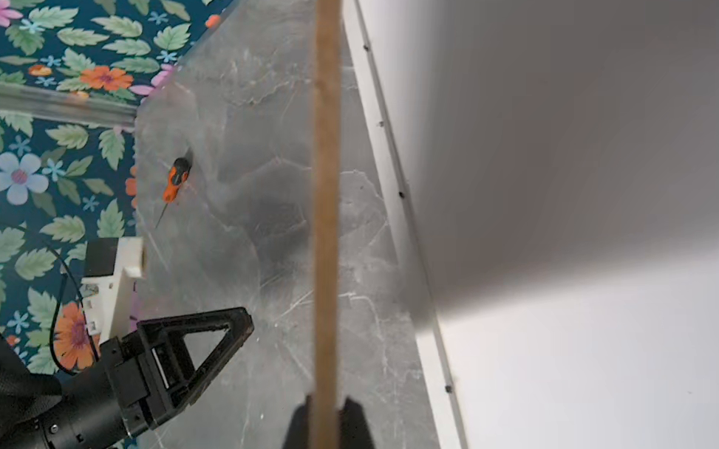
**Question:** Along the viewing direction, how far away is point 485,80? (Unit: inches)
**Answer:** Estimated at 14.4 inches.

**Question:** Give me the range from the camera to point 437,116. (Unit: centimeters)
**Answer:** 39.7 centimeters, roughly.

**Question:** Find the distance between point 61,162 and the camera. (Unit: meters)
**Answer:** The depth is 0.887 meters.

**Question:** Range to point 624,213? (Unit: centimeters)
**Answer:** 30.3 centimeters.

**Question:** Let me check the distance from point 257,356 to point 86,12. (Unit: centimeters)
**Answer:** About 51.7 centimeters apart.

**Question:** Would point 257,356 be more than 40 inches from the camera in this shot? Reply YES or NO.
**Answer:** NO.

